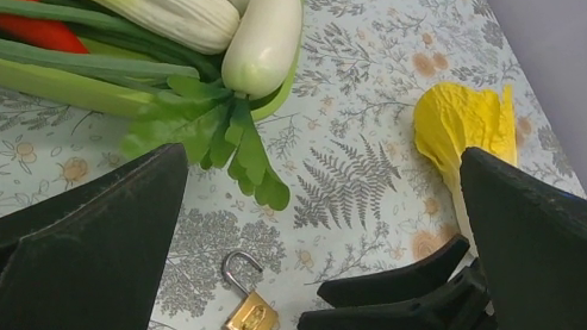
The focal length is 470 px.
From the end effector fingertips to the small brass padlock it is two hundred eighty-two millimetres.
To be in line with the green bowl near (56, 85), the fingertips should slide one hundred eighty-seven millimetres to the left.
The distance from the camera to the green bowl is three hundred twenty-two millimetres.
